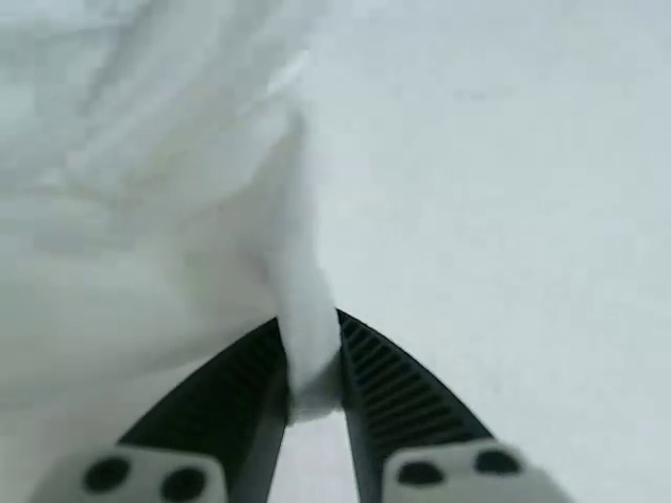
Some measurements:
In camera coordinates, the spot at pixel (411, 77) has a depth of 190 mm.
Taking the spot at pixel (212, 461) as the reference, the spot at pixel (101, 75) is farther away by 81 mm.
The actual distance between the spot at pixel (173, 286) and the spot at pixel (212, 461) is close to 100 mm.
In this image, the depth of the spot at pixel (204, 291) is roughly 160 mm.
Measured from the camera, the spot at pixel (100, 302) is 158 mm away.
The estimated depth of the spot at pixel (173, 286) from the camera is 160 mm.
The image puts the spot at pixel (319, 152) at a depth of 182 mm.
